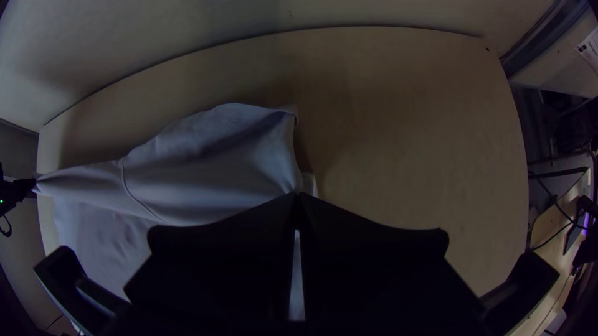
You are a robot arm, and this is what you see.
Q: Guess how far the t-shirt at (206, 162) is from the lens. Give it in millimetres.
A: 172 mm
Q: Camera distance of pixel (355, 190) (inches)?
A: 7.3 in
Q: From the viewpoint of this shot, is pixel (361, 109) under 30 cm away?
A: yes
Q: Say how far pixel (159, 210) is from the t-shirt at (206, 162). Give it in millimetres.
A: 72 mm
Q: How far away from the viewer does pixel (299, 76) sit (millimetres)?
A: 212 mm
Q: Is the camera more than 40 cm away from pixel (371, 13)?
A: no
